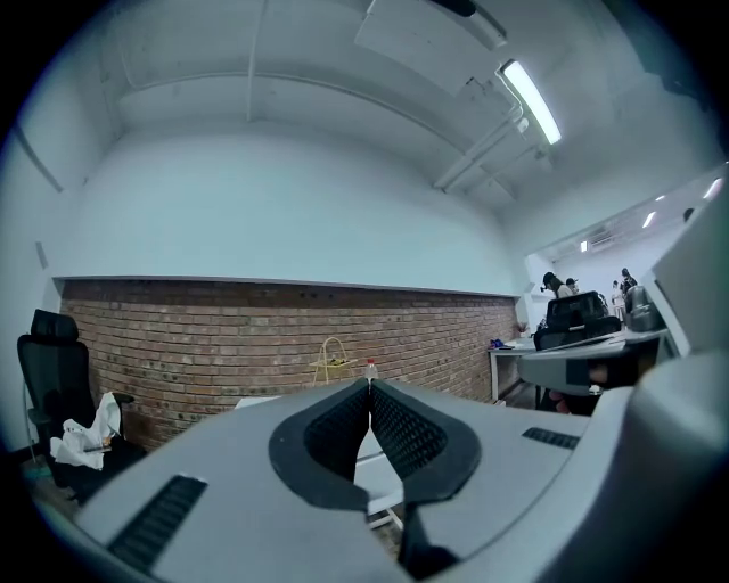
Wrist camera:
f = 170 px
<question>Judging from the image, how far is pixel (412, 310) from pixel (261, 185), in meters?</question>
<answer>1.493 meters.</answer>
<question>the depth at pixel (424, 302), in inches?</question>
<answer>58.6 inches.</answer>
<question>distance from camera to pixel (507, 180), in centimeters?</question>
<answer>211.8 centimeters.</answer>
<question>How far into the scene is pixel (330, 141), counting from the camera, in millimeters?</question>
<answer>1315 millimeters.</answer>
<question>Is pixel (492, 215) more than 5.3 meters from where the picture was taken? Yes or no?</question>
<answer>No.</answer>
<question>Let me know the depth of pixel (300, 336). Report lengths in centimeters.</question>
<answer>100.8 centimeters.</answer>
